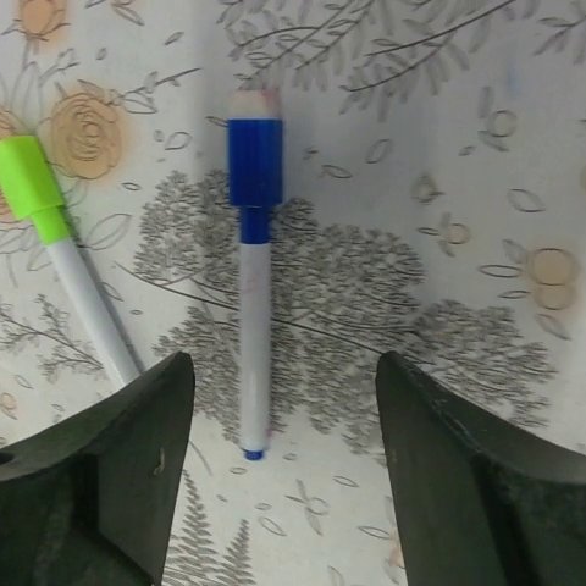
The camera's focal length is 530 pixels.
Relative to the small yellowish cap at <17, 164>, is steering to the right a move toward or away from it?
away from
Suppose a detector swapped the horizontal pixel positions of the blue-ended pen at <254, 116> and the small yellowish cap at <17, 164>, with x growing rightward. Would the x-value it gives the small yellowish cap at <17, 164> be too small or too large?
too large
